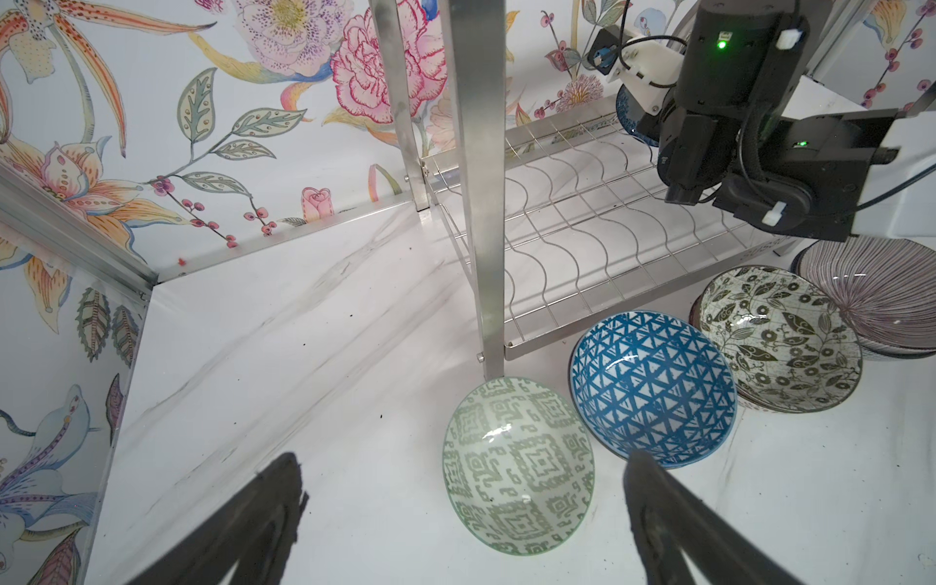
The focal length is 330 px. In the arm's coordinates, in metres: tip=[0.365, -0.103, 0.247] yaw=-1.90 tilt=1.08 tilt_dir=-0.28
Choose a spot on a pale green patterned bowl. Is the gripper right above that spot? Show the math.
Pale green patterned bowl: at (518, 461)
Going straight down, the gripper lands at: (487, 510)
Gap right in the image ≈ 0.029 m
Gap up in the image ≈ 0.035 m
Image right, in the arm's axes = (cos(yaw), sin(yaw)) = (cos(-1.90), sin(-1.90)) = (-0.323, -0.946)
Image up, in the arm's axes = (-sin(yaw), cos(yaw)) = (0.946, -0.323)
Move = gap right × image right + gap up × image up = 0.029 × (-0.323, -0.946) + 0.035 × (0.946, -0.323) = (0.024, -0.039) m
Goal = tip + move = (0.365, -0.103) + (0.024, -0.039) = (0.389, -0.142) m
Distance to move = √(0.024² + (-0.039)²) = 0.046 m
Lined up (within 0.02 m)? 0.046 ≥ 0.02, so no
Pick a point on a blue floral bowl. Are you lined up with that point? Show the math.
Blue floral bowl: at (651, 382)
Going straight down, the gripper lands at: (487, 510)
Gap right in the image ≈ 0.157 m
Gap up in the image ≈ 0.090 m
Image right, in the arm's axes = (cos(yaw), sin(yaw)) = (cos(-1.90), sin(-1.90)) = (-0.323, -0.946)
Image up, in the arm's axes = (-sin(yaw), cos(yaw)) = (0.946, -0.323)
Move = gap right × image right + gap up × image up = 0.157 × (-0.323, -0.946) + 0.090 × (0.946, -0.323) = (0.034, -0.178) m
Goal = tip + move = (0.365, -0.103) + (0.034, -0.178) = (0.399, -0.281) m
Distance to move = √(0.034² + (-0.178)²) = 0.181 m
Lined up (within 0.02 m)? 0.181 ≥ 0.02, so no
